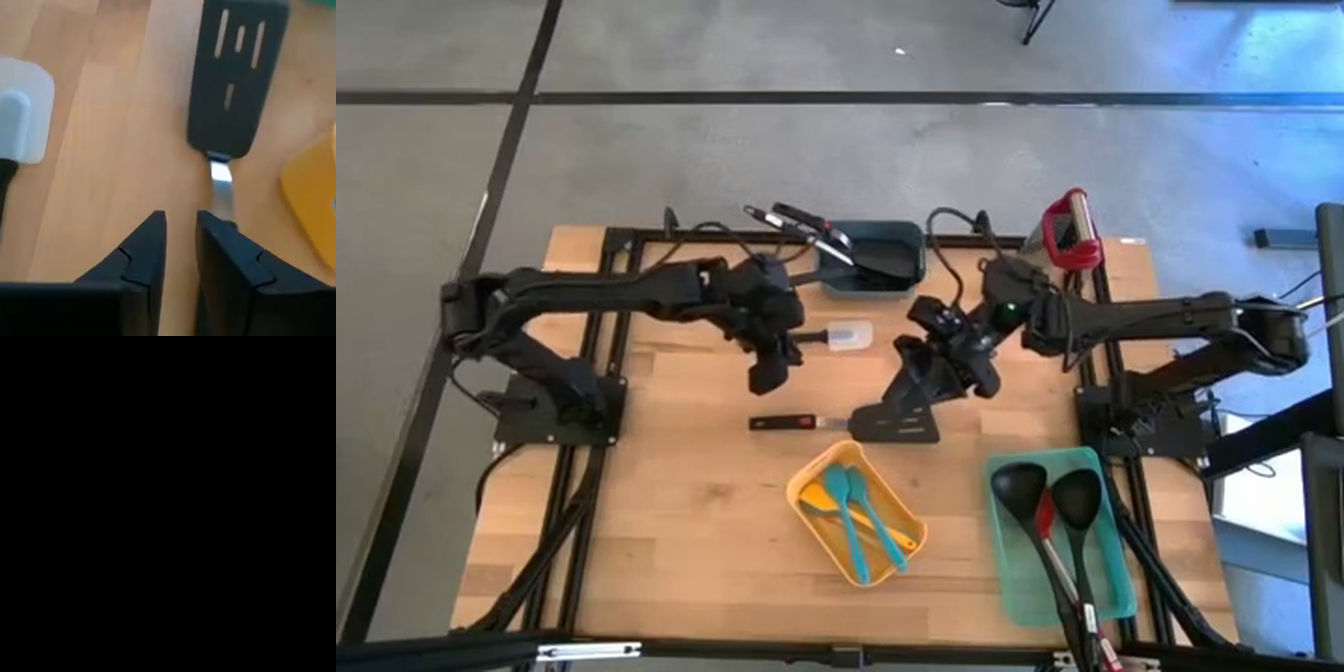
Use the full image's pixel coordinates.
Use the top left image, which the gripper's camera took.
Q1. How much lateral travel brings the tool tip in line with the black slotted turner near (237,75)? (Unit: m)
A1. right: 0.066 m

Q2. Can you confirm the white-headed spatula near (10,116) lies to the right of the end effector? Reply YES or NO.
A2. NO

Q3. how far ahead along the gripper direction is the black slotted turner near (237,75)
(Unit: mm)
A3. 187 mm

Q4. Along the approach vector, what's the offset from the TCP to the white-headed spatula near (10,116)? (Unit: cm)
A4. 13.8 cm

